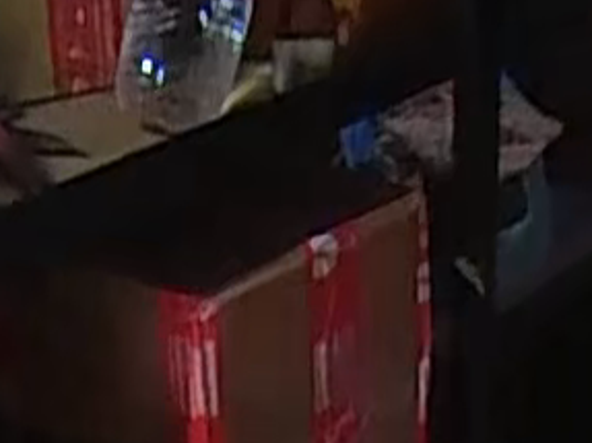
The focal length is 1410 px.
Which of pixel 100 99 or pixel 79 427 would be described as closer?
pixel 100 99

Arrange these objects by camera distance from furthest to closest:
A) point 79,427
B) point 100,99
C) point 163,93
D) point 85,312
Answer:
point 79,427
point 85,312
point 100,99
point 163,93

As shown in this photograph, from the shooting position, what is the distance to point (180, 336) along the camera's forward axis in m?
0.80

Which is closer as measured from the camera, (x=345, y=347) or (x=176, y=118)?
(x=176, y=118)

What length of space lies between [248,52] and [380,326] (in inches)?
8.41

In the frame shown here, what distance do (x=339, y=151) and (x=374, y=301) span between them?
0.461 ft

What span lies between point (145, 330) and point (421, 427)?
201mm

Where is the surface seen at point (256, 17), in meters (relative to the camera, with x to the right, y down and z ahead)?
(-0.022, -0.115, 0.793)

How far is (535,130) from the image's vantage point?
104.8 centimetres

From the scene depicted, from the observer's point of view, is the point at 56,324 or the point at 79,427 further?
the point at 79,427

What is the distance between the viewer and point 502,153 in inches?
40.02

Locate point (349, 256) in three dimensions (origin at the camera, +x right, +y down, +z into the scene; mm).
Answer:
(33, 21, 872)

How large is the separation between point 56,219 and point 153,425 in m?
0.29

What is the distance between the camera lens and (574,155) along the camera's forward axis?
1131 millimetres

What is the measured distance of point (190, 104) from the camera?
0.75m

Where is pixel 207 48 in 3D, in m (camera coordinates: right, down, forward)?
(-0.048, -0.094, 0.760)

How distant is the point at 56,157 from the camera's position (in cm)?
73.1

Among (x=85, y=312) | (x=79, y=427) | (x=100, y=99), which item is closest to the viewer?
(x=100, y=99)

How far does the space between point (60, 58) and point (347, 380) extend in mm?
279

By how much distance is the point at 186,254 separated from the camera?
0.87m

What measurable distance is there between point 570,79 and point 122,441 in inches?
18.25

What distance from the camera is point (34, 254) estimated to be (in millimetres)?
795

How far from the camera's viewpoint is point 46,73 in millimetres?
814
